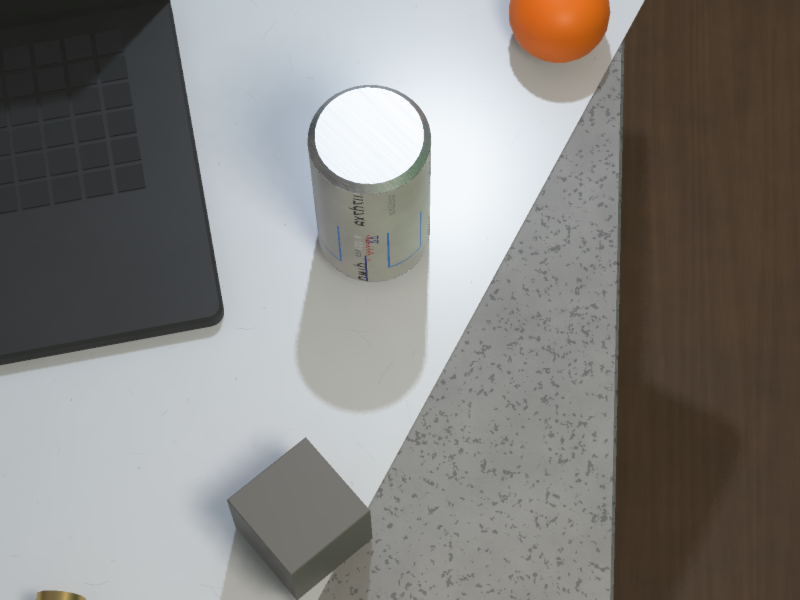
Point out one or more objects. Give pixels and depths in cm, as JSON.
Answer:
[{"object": "block", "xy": [301, 518], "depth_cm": 95.7}]

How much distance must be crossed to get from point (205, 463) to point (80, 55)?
27.2cm

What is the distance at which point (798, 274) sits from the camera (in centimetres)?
176.0

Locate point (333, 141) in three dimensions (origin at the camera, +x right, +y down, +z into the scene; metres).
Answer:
(-0.035, -0.084, 0.968)

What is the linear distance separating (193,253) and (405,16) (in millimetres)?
209

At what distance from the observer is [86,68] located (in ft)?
3.651

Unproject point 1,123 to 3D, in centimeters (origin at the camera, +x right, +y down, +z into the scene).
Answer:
(-24.0, -10.6, 109.8)

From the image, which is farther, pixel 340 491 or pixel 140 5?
pixel 140 5

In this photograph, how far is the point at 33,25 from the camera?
1.126 metres

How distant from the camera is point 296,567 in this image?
946 mm

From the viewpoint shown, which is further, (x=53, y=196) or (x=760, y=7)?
(x=760, y=7)

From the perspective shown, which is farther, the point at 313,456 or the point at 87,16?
the point at 87,16

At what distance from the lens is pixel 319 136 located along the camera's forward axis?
96.9 cm

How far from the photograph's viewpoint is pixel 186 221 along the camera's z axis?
3.518 ft

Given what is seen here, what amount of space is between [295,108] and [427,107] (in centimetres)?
8.1

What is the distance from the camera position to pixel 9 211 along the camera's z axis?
107.5cm

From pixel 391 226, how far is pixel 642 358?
76.9 centimetres

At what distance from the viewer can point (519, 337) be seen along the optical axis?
105.6 cm
